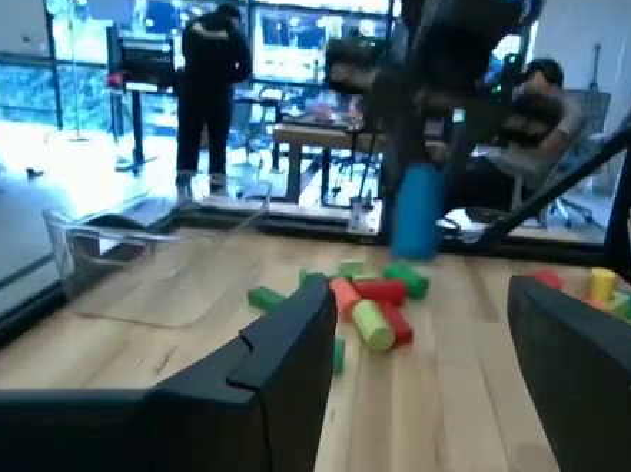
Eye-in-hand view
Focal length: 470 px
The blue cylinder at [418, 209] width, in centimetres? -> 3 centimetres
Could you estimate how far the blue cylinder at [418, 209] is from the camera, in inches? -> 12 inches
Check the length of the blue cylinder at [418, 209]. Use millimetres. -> 67 millimetres
